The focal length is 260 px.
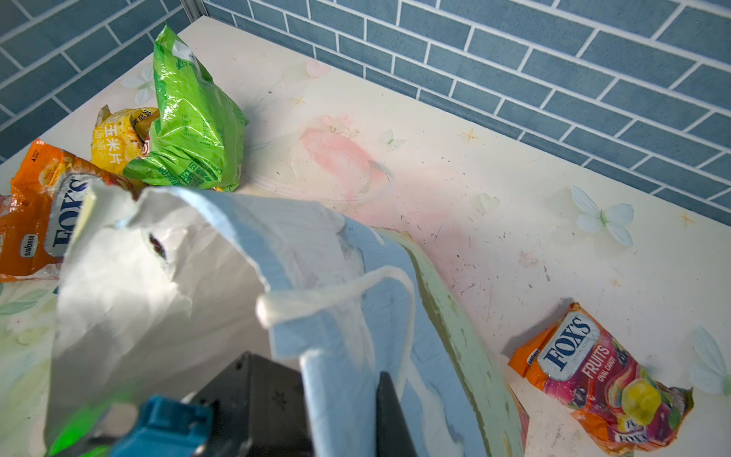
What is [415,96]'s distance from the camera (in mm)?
538

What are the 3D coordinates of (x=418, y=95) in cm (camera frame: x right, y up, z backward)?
(10.2, 27.3, -53.2)

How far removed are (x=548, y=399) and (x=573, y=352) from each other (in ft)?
0.213

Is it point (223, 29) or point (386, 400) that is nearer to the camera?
point (386, 400)

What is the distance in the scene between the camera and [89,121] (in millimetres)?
453

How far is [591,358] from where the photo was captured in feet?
0.973

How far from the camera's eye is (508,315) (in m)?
0.357

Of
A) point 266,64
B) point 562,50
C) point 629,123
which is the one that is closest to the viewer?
point 562,50

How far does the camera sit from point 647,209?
1.453 feet

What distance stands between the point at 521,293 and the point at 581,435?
0.530ft

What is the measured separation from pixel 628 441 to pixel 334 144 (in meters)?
0.517

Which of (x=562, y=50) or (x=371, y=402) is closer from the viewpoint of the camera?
(x=371, y=402)

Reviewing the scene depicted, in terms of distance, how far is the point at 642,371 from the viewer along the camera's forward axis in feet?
0.962

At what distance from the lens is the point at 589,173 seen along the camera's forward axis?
1.530 ft

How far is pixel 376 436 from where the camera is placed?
0.220 feet

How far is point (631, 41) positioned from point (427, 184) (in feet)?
1.002

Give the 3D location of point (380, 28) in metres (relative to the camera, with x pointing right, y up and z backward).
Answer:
(0.020, 0.354, -0.468)
